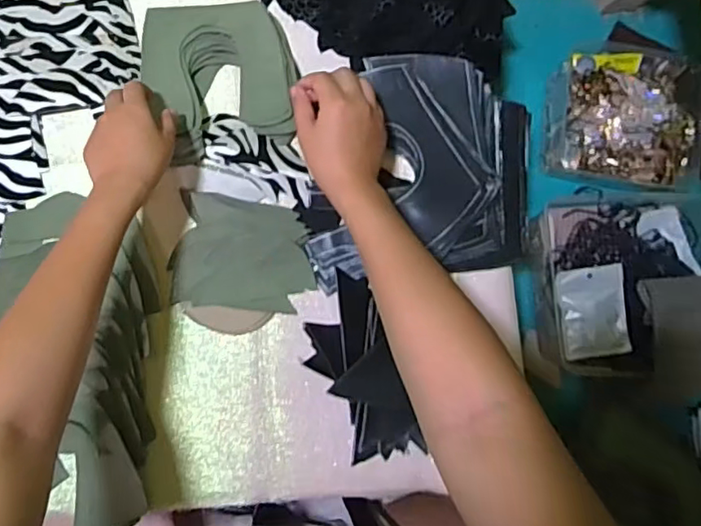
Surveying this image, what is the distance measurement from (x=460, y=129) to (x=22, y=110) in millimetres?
430

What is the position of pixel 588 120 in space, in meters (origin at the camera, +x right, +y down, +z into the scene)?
(0.267, -0.168, 0.736)

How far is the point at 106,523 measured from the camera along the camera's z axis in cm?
52.0

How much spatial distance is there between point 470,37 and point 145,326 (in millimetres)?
418

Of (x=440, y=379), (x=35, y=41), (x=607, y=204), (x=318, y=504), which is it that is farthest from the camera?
(x=607, y=204)

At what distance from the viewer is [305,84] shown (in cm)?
51.8

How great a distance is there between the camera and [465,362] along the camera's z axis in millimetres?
392

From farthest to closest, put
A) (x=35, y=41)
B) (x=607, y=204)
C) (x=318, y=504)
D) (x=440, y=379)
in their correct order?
(x=607, y=204), (x=318, y=504), (x=35, y=41), (x=440, y=379)

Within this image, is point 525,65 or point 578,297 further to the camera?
point 525,65

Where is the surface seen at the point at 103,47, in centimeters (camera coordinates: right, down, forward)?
(-25.0, -21.9, 55.0)

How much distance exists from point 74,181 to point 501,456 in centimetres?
45.0

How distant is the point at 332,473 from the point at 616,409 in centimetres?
35.1

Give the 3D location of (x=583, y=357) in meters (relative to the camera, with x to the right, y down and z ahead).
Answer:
(0.246, 0.102, 0.715)

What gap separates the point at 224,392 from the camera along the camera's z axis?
56.8 cm

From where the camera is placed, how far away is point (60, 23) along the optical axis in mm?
538

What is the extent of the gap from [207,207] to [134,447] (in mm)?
237

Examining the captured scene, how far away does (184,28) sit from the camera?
551 mm

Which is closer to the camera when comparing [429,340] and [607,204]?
[429,340]

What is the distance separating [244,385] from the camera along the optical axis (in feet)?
1.88

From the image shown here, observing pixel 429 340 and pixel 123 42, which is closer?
pixel 429 340

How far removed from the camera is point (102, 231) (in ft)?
1.29

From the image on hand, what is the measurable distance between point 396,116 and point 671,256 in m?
0.39

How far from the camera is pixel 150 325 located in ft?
1.80
